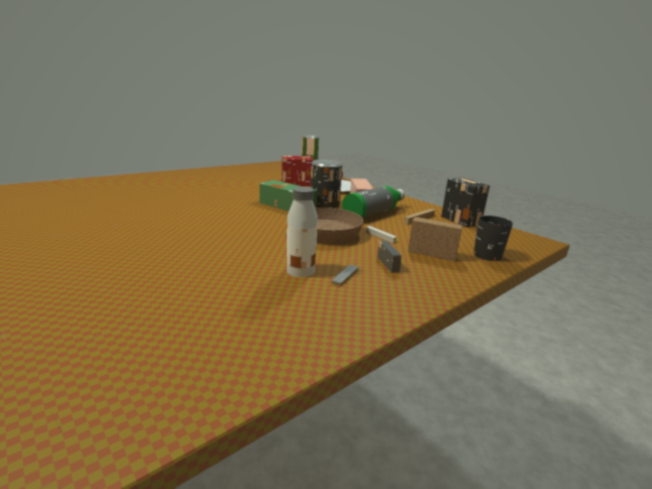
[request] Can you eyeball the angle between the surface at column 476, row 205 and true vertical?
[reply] 0°
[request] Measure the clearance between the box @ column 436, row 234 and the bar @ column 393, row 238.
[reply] 34 mm
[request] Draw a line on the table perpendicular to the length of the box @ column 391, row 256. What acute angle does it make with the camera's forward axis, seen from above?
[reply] 76°
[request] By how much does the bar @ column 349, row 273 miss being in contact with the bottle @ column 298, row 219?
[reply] 38 mm
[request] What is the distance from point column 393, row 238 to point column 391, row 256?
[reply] 129 mm
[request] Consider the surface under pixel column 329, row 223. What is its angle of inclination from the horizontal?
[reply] 2°
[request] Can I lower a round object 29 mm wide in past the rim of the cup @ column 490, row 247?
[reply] Yes
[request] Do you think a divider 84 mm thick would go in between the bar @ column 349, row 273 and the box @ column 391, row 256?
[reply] No
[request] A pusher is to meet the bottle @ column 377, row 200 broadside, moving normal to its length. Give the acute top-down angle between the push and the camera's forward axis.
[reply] 46°
